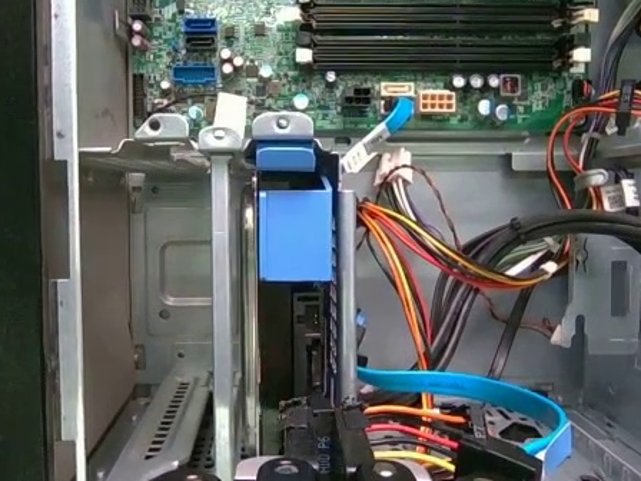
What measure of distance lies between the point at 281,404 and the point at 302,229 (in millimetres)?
53

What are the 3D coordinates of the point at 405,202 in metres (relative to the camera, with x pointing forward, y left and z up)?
(0.298, -0.044, 0.020)

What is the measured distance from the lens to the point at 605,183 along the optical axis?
29.0cm

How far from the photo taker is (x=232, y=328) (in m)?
0.169

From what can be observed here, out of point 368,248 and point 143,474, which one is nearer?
point 143,474

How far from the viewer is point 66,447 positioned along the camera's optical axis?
0.154m

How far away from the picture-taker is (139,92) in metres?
0.290

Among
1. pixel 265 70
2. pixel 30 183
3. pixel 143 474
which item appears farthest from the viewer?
pixel 265 70

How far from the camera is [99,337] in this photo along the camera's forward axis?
24.2 cm

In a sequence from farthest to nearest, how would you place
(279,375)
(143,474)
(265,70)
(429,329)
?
1. (265,70)
2. (429,329)
3. (143,474)
4. (279,375)

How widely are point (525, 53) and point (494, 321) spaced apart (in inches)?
5.86

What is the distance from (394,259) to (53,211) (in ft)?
0.486

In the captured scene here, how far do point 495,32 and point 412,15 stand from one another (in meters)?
0.045

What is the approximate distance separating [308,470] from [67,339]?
7.8 centimetres

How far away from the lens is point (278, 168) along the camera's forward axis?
159 millimetres

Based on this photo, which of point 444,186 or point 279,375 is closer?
point 279,375

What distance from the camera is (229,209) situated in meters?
0.167

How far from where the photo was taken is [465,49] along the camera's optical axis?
11.84 inches

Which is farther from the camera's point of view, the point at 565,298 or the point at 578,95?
the point at 565,298

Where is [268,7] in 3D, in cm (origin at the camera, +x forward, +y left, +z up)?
(29.5, 2.8, 12.4)

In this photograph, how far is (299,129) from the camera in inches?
6.26

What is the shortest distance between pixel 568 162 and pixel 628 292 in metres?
0.071

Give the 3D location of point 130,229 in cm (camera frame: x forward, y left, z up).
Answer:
(31.1, 10.7, 0.6)
